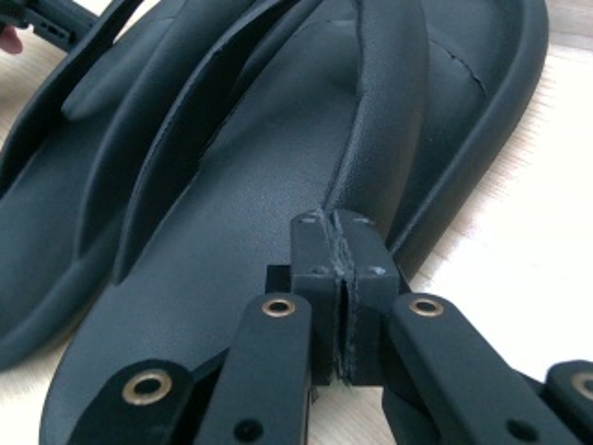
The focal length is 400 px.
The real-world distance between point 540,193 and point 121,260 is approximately 172 mm.
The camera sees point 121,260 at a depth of 176 mm.
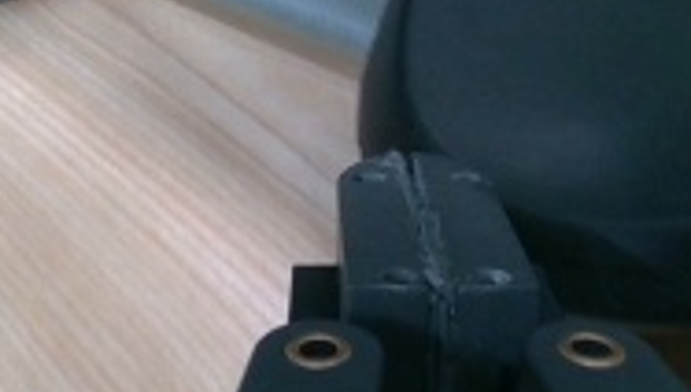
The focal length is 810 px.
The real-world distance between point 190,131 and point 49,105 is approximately 46 mm.
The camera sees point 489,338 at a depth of 78 mm.
